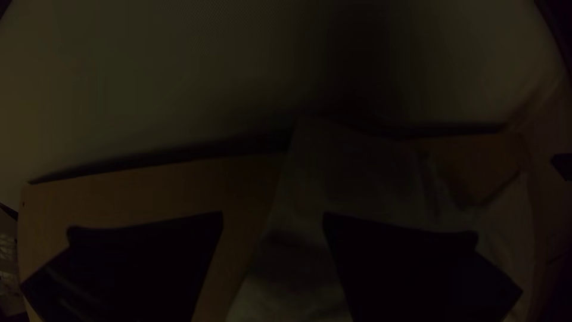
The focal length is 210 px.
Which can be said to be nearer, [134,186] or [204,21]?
[204,21]

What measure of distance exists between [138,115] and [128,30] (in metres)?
0.071

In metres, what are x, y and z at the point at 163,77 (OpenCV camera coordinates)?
(-0.068, -0.054, 0.108)

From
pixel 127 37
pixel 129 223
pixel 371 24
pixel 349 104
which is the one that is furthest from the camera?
pixel 349 104

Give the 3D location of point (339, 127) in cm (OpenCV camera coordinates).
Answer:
(5.8, -3.1, 17.2)

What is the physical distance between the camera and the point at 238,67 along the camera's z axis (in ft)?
0.384

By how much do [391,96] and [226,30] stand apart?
15.6 centimetres

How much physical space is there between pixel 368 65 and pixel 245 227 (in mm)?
148

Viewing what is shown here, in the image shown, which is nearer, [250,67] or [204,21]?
[204,21]

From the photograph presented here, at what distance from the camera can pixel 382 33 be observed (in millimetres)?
104

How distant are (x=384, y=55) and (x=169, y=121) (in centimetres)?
17.1

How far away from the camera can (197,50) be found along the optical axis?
3.89 inches

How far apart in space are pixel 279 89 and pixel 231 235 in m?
0.107

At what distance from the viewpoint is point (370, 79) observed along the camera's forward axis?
0.143 meters

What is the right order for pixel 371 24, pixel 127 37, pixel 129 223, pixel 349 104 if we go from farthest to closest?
1. pixel 349 104
2. pixel 129 223
3. pixel 371 24
4. pixel 127 37

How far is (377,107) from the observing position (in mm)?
176

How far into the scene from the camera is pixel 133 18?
68mm

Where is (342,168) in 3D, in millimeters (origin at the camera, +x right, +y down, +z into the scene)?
(54, 4, 154)

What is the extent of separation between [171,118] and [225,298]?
0.443 ft

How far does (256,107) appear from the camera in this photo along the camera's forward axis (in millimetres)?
153

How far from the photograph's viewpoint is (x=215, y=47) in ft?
0.329

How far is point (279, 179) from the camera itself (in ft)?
0.495

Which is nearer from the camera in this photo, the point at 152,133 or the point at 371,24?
the point at 371,24
